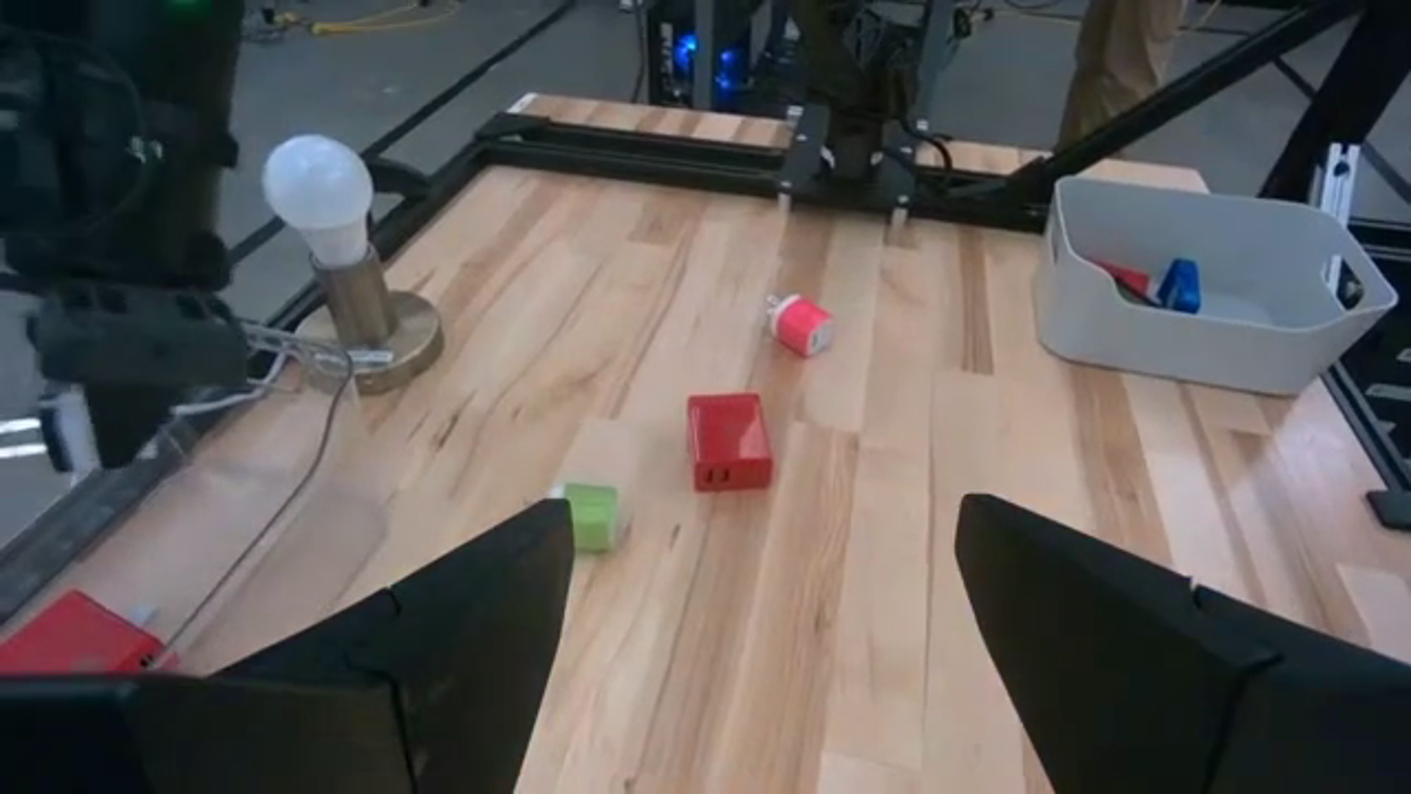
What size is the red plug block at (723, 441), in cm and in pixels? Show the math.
Actual size: about 4.6 cm
Edge pixels: (690, 444), (767, 439)
Size in pixels = sqrt((767 - 690)^2 + (444 - 439)^2) = 77 px
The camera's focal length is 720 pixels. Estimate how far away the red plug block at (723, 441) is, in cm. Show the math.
Depth = focal length * actual size / size in pixels = 720 * 4.6 / 77 = 43.0 cm
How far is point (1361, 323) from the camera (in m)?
0.455
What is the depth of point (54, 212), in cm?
25.6
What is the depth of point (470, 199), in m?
0.701
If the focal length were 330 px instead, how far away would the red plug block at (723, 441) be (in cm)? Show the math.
Depth = focal length * actual size / size in pixels = 330 * 4.6 / 77 = 19.7 cm
